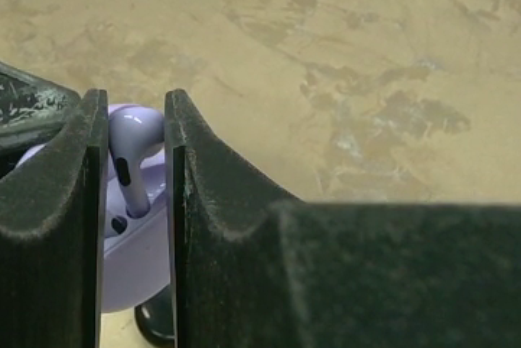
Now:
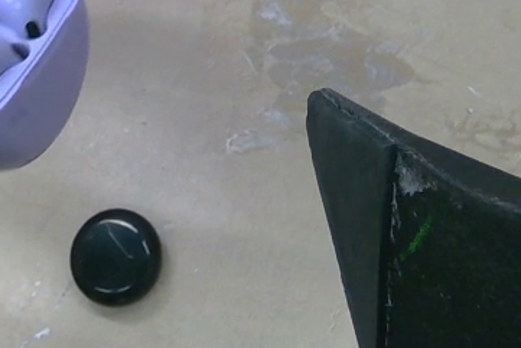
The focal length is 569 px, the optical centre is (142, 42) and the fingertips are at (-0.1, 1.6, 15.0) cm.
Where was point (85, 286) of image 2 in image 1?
[145, 328]
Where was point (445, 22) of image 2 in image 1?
[499, 191]
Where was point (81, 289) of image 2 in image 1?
[140, 330]
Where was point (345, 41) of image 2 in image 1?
[405, 184]
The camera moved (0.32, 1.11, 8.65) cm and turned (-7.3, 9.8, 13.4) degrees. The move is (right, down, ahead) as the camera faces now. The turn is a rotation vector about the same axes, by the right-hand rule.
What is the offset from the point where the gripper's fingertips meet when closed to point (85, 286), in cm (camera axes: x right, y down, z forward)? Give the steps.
Same point in image 1: (145, 328)
Lens distortion: small
With the camera's turn undone = (145, 328) rotated by (7.3, -9.8, -13.4) degrees = (105, 247)
Disparity in y = 247 - 286 = -39 px
Pixels from centre = 247 - 42 = 205 px
Depth = (focal length × move down - pixels from centre × move ahead) / disparity = (569 × 1.11 - 205 × 8.65) / (-39) = (631.59 - 1773.25) / (-39) = -1141.66 / (-39) = 29.3 cm
Right of the camera = (x - centre x) × depth / focal length = (85 - 142) × 29.3 / 569 = -2.9 cm
Down from the camera = (y - centre y) × depth / focal length = (286 - 42) × 29.3 / 569 = 12.6 cm
Offset = (right, down, depth) - fingertips = (-2.9, 12.6, 29.3) - (-0.1, 1.6, 15.0) = (-2.8, 11.0, 14.3) cm
Between the fingers? no
